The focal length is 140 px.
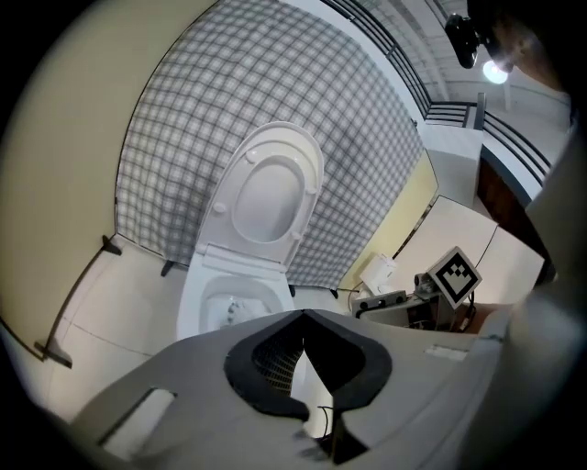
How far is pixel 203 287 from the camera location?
0.345 m

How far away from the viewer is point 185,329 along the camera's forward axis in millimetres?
223

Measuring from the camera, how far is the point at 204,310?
0.406 meters

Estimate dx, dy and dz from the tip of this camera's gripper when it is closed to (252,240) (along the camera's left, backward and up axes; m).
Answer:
(0.163, -0.374, 0.038)

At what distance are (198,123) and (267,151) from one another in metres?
0.444

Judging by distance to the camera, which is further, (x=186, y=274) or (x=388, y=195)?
(x=388, y=195)

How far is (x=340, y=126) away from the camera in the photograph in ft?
2.085

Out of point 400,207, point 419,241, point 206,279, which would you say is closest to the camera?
point 206,279

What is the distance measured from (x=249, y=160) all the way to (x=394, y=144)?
1.087 metres

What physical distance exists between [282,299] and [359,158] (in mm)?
916

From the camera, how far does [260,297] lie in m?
0.518

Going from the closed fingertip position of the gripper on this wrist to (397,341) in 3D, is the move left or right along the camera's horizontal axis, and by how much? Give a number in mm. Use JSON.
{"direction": "right", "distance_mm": 42}

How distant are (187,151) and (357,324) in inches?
33.20

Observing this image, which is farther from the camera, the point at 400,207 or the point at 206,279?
the point at 400,207

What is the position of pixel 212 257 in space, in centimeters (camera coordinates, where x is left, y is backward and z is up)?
(29.1, -43.8, -7.3)

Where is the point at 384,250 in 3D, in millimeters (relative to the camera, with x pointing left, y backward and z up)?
(-1004, -1416, -153)

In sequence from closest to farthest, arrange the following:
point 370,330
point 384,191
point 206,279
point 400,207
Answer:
point 370,330
point 206,279
point 384,191
point 400,207

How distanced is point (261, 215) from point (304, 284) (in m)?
0.892

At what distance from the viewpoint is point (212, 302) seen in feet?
1.466

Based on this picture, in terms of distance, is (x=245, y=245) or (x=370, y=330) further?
(x=245, y=245)

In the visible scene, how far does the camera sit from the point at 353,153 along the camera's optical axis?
751 mm

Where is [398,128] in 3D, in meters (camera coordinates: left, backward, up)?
(-0.769, -0.741, 0.818)

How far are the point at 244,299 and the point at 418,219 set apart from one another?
2.005 metres

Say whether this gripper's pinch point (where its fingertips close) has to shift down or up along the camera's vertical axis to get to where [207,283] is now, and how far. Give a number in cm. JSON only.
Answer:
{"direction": "down", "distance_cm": 8.8}

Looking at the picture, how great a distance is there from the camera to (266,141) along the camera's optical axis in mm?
393

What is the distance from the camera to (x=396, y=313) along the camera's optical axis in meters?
0.156

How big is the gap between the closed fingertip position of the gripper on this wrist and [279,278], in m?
0.462
